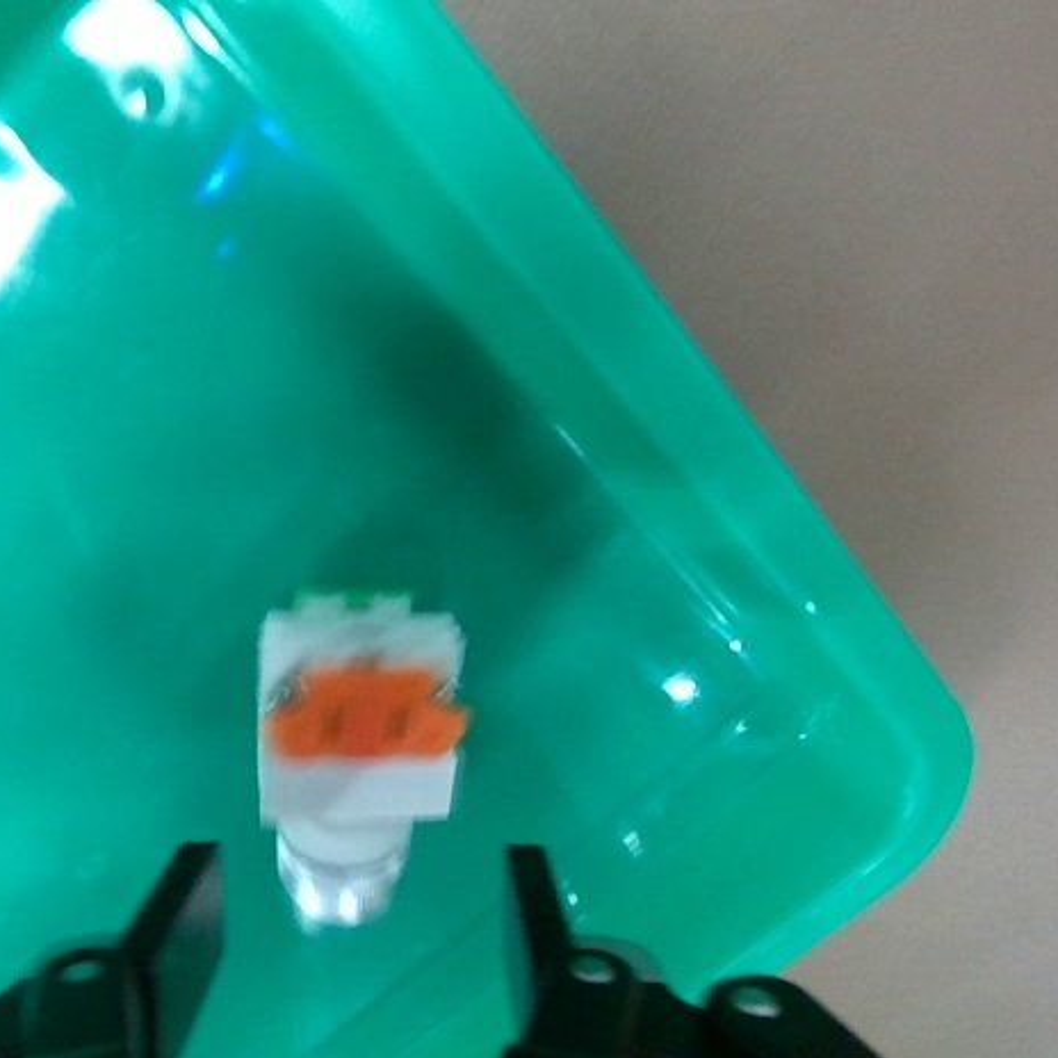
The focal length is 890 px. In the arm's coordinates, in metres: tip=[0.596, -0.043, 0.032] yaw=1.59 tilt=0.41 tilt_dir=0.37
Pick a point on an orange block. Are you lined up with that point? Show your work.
Orange block: at (361, 742)
Where the gripper would land: (356, 846)
Gap right in the image ≈ 0.002 m
Gap up in the image ≈ 0.027 m
Image right, in the arm's axes = (cos(yaw), sin(yaw)) = (cos(1.59), sin(1.59)) = (-0.019, 1.000)
Image up, in the arm's axes = (-sin(yaw), cos(yaw)) = (-1.000, -0.019)
Move = gap right × image right + gap up × image up = 0.002 × (-0.019, 1.000) + 0.027 × (-1.000, -0.019) = (-0.027, 0.001) m
New position = tip + move = (0.596, -0.043) + (-0.027, 0.001) = (0.569, -0.042) m
Distance to move = √((-0.027)² + 0.001²) = 0.027 m
Lined up (within 0.02 m)? 0.027 ≥ 0.02, so no
